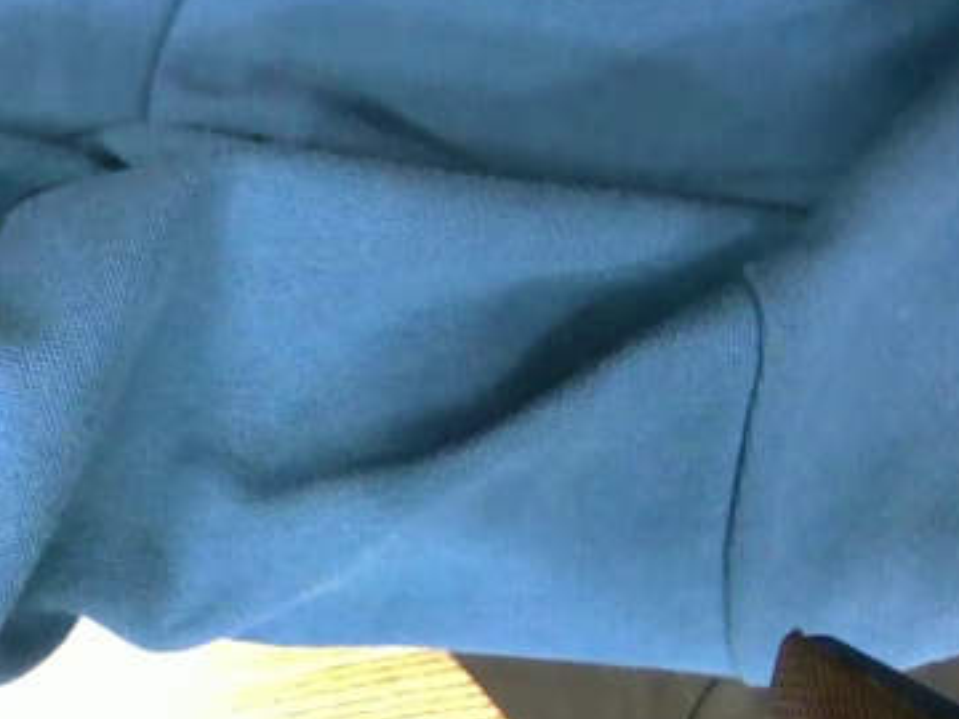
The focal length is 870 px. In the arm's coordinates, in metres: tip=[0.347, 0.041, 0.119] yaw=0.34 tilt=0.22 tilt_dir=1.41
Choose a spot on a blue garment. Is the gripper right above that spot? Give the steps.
Blue garment: pixel (507, 264)
Spot straight below the gripper: (323, 384)
Gap right in the picture ≈ 0.045 m
Gap up in the picture ≈ 0.029 m
Picture right, in the arm's axes = (cos(yaw), sin(yaw)) = (cos(0.34), sin(0.34)) = (0.943, 0.333)
Picture up, in the arm's axes = (-sin(yaw), cos(yaw)) = (-0.333, 0.943)
Move = gap right · picture right + gap up · picture up = 0.045 · (0.943, 0.333) + 0.029 · (-0.333, 0.943) = (0.033, 0.042) m
Target = tip + move = (0.347, 0.041) + (0.033, 0.042) = (0.380, 0.083) m
Distance to move = √(0.033² + 0.042²) = 0.053 m
Lined up (within 0.02 m)? 0.053 ≥ 0.02, so no
